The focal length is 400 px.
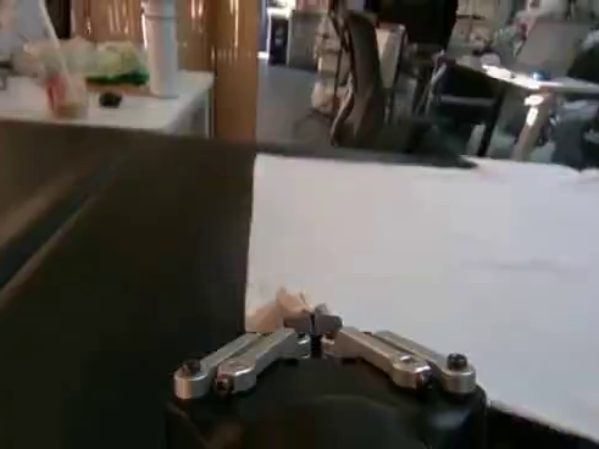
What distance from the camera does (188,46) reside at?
220.7 cm

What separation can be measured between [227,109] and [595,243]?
220.7 centimetres

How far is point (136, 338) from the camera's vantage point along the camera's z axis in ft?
0.963

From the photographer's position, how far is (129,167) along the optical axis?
530 millimetres

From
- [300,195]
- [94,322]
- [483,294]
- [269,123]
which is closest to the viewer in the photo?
[94,322]

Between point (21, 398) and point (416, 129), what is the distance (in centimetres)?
160.3

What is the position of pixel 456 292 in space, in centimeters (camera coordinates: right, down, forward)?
(14.3, 6.1, 36.7)

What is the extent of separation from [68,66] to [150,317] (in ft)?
1.957

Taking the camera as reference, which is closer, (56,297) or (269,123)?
(56,297)

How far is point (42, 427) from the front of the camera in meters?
0.230

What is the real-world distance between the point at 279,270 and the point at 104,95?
633mm

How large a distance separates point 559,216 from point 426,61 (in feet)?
6.825

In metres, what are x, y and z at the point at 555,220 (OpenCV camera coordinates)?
(0.319, -0.005, 0.504)

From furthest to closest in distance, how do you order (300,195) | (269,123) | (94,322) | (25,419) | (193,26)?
(269,123)
(193,26)
(300,195)
(94,322)
(25,419)

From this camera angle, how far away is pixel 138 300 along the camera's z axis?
0.326 meters

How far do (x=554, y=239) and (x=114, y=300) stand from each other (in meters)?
0.465

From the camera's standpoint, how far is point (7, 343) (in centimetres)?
27.7

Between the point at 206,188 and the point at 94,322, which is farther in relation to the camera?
the point at 206,188

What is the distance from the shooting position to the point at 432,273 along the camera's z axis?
38.8 cm

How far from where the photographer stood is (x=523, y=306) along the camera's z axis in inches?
14.04

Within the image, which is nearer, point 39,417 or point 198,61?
point 39,417

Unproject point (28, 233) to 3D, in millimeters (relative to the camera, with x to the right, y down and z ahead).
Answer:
(-264, 9, 385)

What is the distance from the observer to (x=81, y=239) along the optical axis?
386mm
